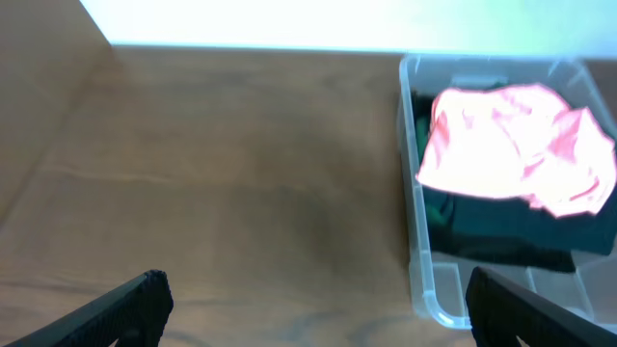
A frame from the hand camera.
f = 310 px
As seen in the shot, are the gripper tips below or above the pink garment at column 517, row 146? below
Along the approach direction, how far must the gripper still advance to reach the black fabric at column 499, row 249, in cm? 23.9 centimetres
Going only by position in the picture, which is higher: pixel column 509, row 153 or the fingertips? pixel column 509, row 153
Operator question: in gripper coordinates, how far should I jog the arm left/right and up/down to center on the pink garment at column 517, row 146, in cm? 22.6 centimetres right and 5.0 centimetres down
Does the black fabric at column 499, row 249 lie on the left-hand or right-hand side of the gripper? right
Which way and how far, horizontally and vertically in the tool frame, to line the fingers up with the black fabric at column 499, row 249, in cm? 23.7 centimetres right and 18.4 centimetres down
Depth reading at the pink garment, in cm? 34.0 centimetres
